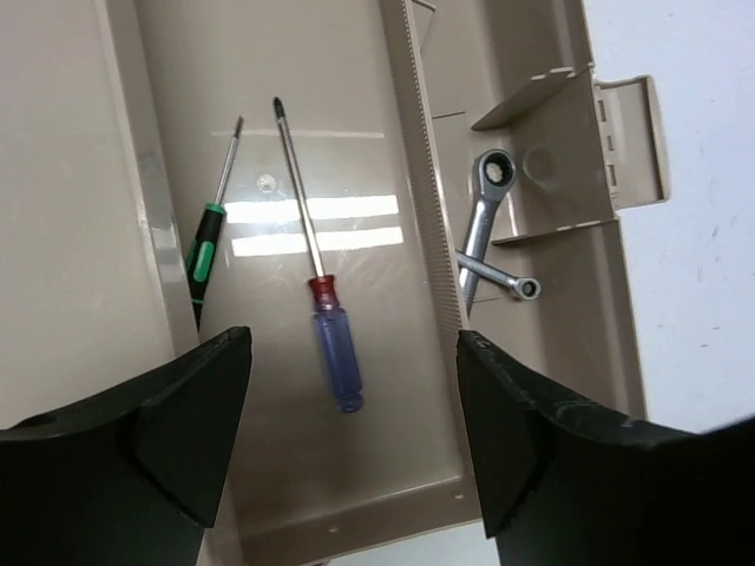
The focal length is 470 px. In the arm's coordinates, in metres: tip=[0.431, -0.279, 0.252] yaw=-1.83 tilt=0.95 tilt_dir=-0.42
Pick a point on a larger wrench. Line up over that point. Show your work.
Larger wrench: pixel (493, 171)
Spot straight below the gripper: (321, 327)
Gap right in the image ≈ 0.159 m
Gap up in the image ≈ 0.126 m
Image right, in the arm's axes = (cos(yaw), sin(yaw)) = (cos(-1.83), sin(-1.83)) = (-0.256, -0.967)
Image up, in the arm's axes = (-sin(yaw), cos(yaw)) = (0.967, -0.256)
Move = gap right · image right + gap up · image up = 0.159 · (-0.256, -0.967) + 0.126 · (0.967, -0.256) = (0.081, -0.186) m
Goal = tip + move = (0.431, -0.279) + (0.081, -0.186) = (0.512, -0.465) m
Length of the move = √(0.081² + (-0.186)²) = 0.203 m
Lined up before the move (within 0.02 m)? 0.203 ≥ 0.02, so no
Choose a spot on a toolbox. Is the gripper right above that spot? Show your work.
Toolbox: pixel (399, 89)
Spot straight below the gripper: (321, 327)
Gap right in the image ≈ 0.042 m
Gap up in the image ≈ 0.128 m
Image right, in the arm's axes = (cos(yaw), sin(yaw)) = (cos(-1.83), sin(-1.83)) = (-0.256, -0.967)
Image up, in the arm's axes = (-sin(yaw), cos(yaw)) = (0.967, -0.256)
Move = gap right · image right + gap up · image up = 0.042 · (-0.256, -0.967) + 0.128 · (0.967, -0.256) = (0.113, -0.073) m
Goal = tip + move = (0.431, -0.279) + (0.113, -0.073) = (0.544, -0.352) m
Length of the move = √(0.113² + (-0.073)²) = 0.135 m
Lined up (within 0.02 m)? 0.135 ≥ 0.02, so no
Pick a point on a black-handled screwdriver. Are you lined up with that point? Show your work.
Black-handled screwdriver: pixel (201, 258)
Spot straight below the gripper: (321, 327)
Gap right in the image ≈ -0.061 m
Gap up in the image ≈ 0.035 m
Image right, in the arm's axes = (cos(yaw), sin(yaw)) = (cos(-1.83), sin(-1.83)) = (-0.256, -0.967)
Image up, in the arm's axes = (-sin(yaw), cos(yaw)) = (0.967, -0.256)
Move = gap right · image right + gap up · image up = -0.061 · (-0.256, -0.967) + 0.035 · (0.967, -0.256) = (0.049, 0.050) m
Goal = tip + move = (0.431, -0.279) + (0.049, 0.050) = (0.480, -0.229) m
Length of the move = √(0.049² + 0.050²) = 0.070 m
Lined up (within 0.02 m)? 0.070 ≥ 0.02, so no
